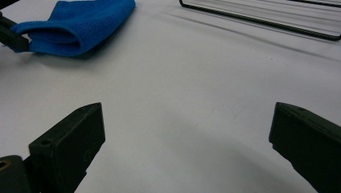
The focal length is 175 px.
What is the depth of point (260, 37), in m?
0.191
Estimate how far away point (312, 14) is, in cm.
19.4
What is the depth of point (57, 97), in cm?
20.6
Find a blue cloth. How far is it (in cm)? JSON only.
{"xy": [81, 24], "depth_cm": 20.9}
